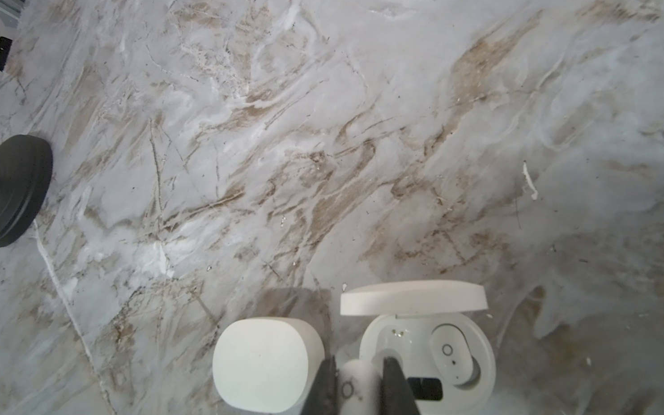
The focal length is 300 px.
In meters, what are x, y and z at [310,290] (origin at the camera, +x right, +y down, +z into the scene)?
(-0.012, 0.046, 0.182)

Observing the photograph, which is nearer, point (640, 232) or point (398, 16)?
point (640, 232)

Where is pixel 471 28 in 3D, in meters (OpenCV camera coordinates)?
(0.085, -0.102, 0.174)

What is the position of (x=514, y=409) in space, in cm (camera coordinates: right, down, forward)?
(8.0, 8.3, 12.6)

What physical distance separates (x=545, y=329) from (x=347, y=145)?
14.0cm

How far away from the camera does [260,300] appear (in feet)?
0.643

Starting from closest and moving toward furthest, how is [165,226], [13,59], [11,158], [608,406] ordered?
1. [608,406]
2. [165,226]
3. [11,158]
4. [13,59]

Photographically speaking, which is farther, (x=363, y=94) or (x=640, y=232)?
(x=363, y=94)

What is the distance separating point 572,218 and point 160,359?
0.862 feet

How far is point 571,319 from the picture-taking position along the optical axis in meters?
0.124

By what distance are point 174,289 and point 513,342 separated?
0.219 metres

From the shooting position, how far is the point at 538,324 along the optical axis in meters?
0.129

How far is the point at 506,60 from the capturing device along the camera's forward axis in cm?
16.1

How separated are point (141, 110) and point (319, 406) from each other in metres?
0.316

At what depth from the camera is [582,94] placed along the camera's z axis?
14.0cm

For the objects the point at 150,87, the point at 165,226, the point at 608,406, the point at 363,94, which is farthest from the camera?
the point at 150,87

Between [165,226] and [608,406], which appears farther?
[165,226]

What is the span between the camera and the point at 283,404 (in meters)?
0.148

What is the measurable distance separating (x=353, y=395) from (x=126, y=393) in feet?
0.728

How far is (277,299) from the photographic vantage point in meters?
0.191

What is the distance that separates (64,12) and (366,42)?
46.0 centimetres

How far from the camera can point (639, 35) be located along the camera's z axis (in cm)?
13.4

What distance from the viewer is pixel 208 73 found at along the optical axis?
27.1 centimetres
